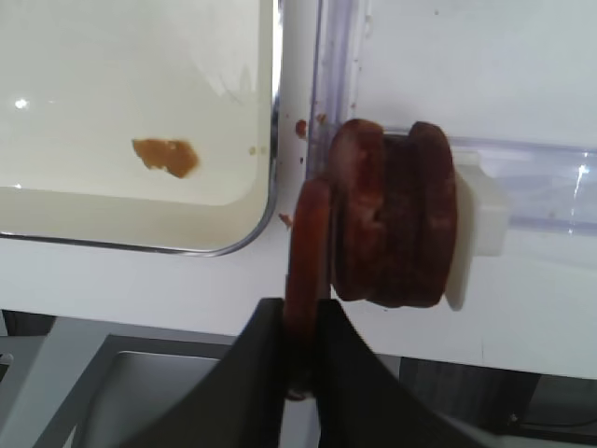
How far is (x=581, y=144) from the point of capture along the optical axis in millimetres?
169

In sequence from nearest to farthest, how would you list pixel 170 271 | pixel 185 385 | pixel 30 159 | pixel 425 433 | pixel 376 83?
pixel 425 433 < pixel 376 83 < pixel 30 159 < pixel 170 271 < pixel 185 385

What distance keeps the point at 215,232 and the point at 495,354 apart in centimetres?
14.2

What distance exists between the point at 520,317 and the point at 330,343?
0.147 metres

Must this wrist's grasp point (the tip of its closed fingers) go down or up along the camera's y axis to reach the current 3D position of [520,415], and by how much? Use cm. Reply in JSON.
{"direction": "down", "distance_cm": 49.6}

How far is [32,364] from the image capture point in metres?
0.448

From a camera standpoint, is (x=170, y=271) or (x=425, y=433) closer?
(x=425, y=433)

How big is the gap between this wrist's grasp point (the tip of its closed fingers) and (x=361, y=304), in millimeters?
95

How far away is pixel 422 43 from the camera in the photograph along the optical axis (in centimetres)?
15.9

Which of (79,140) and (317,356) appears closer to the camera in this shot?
(317,356)

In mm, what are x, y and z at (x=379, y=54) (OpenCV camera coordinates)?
(28, -55, 162)

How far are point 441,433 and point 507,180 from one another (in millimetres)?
135

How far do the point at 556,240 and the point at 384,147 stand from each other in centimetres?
10.0

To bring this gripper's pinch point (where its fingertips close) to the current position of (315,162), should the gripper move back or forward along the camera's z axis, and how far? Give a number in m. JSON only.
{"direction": "forward", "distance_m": 0.061}

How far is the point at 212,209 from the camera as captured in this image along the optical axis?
190mm

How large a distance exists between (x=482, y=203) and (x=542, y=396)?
4.166 feet

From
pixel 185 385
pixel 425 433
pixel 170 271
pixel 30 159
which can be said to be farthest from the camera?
pixel 185 385

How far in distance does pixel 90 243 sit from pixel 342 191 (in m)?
0.106

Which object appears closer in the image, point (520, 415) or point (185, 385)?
point (185, 385)

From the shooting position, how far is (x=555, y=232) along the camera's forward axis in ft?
0.607

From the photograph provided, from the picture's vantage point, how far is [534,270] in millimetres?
194

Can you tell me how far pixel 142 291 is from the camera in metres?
0.218

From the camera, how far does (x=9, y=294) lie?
0.743 feet

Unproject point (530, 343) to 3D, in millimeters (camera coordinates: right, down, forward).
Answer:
(105, 62, 211)

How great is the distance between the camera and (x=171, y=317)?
0.734 ft

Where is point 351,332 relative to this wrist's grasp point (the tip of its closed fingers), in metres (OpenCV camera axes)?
(0.011, -0.007, -0.023)

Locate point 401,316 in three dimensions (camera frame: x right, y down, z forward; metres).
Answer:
(0.046, 0.049, 0.210)
